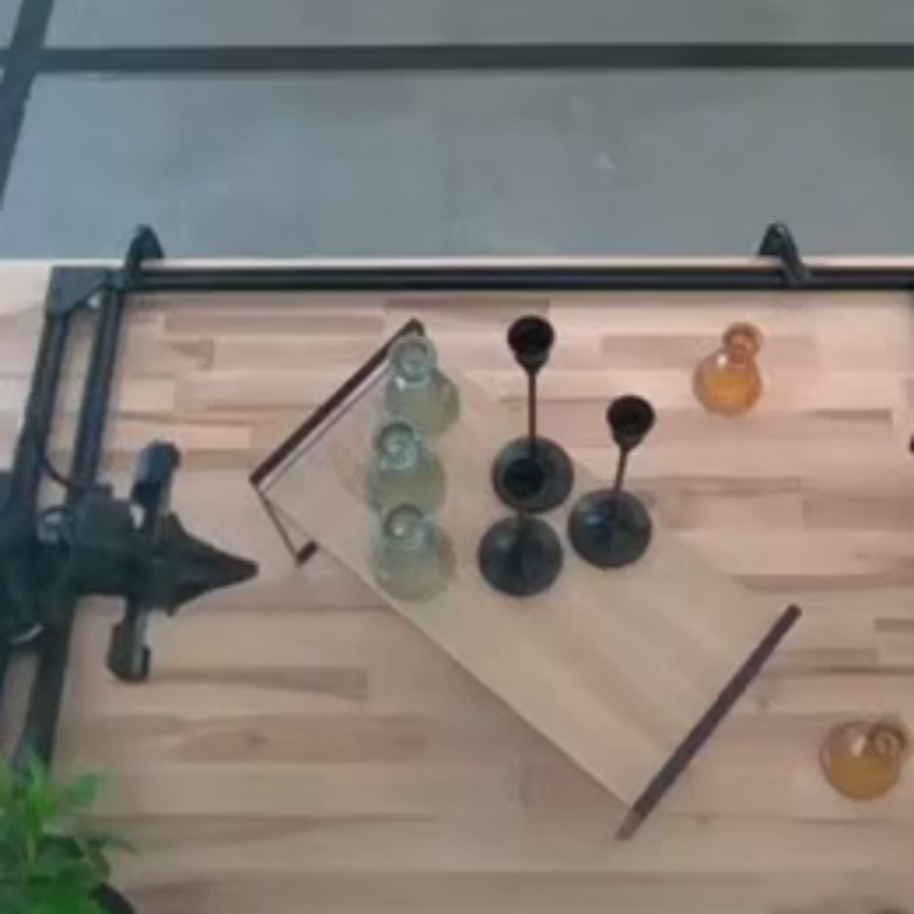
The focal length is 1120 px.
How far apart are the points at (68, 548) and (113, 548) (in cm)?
7.1
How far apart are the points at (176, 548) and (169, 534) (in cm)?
1.2
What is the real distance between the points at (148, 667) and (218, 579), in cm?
8.7
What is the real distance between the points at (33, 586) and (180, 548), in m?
0.114
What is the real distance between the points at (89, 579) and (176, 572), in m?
0.064
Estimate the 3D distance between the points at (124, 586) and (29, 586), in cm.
7.3
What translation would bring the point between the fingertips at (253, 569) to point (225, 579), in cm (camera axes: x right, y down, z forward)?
-2.1, 0.8, -0.5
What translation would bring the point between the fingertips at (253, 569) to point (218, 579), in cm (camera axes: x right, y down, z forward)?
-2.6, 0.7, -0.9
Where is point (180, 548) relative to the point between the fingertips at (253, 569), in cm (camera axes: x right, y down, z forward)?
-5.4, -1.8, -1.5
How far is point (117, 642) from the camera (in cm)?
82.2
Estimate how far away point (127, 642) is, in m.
0.823
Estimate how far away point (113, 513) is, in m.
0.815
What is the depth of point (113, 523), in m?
0.812
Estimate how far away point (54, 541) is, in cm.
85.6
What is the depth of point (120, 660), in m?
0.817
